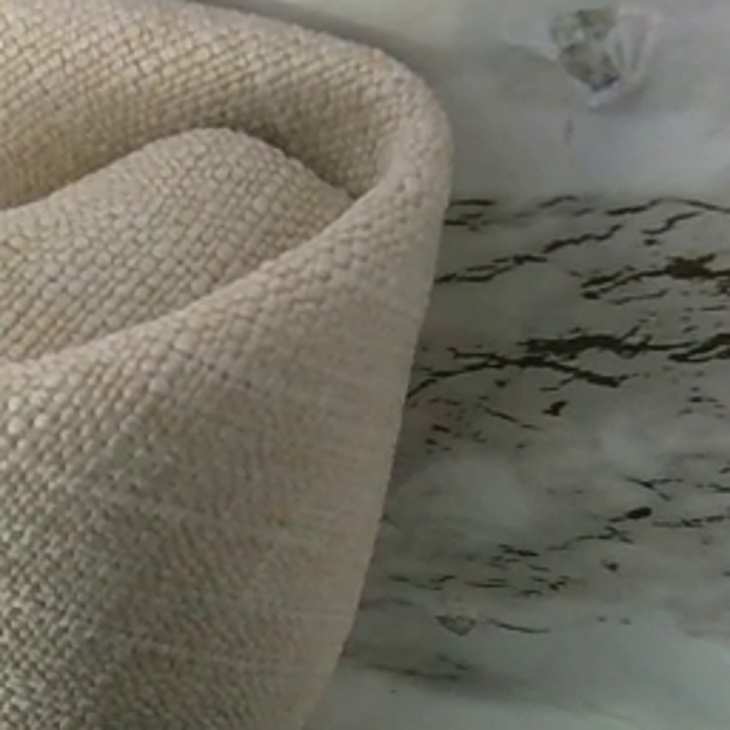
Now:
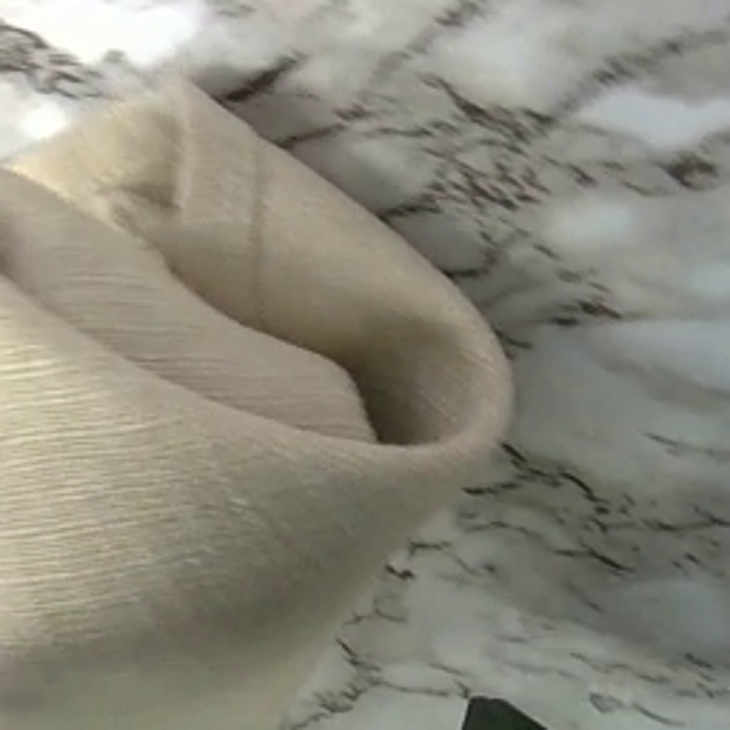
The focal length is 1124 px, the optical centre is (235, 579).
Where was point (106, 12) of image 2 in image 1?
out of view
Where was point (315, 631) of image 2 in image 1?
moved
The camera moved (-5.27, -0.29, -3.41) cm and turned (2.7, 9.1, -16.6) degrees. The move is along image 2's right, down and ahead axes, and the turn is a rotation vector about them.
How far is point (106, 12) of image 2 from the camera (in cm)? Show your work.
Match in image 1: out of view, so can't triangulate
Estimated depth ≈ 14.7 cm
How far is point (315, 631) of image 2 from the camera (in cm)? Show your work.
Match in image 1: it moved, so can't triangulate
Estimated depth ≈ 14.9 cm
